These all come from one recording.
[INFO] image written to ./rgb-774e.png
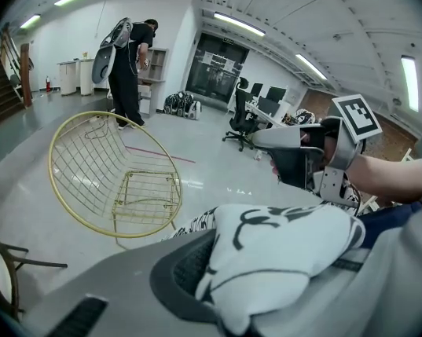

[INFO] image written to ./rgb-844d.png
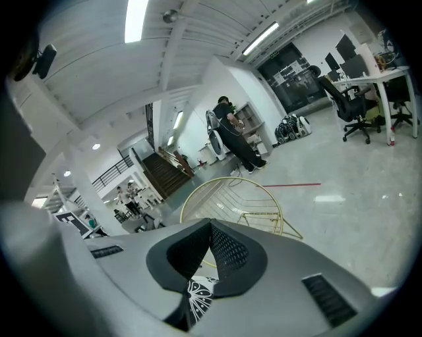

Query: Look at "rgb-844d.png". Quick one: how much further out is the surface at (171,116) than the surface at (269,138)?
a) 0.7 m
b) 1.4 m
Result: b
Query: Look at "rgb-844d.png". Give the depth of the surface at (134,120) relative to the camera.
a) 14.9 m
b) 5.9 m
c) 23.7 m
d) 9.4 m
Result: b
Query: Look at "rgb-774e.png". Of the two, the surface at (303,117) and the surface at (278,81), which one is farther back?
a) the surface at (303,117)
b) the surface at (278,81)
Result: b
